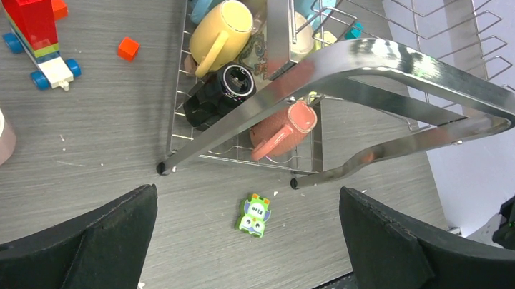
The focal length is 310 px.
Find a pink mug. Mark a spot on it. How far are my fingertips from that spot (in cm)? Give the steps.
Where the fingertips would meet: at (247, 188), depth ≈ 14.9 cm
Pink mug: at (278, 133), depth ≈ 47.2 cm
Ahead = object depth − fingertip depth = 47.2 − 14.9 = 32.3 cm
Right of the fingertips ≈ 4.2 cm
Down from the fingertips ≈ -4.5 cm
Distance = √(ahead² + right² + down²) = √(32.3² + 4.2² + (-4.5)²) = 32.9 cm
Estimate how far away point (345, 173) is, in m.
0.458
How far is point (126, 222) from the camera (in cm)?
11.3
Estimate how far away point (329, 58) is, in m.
0.174
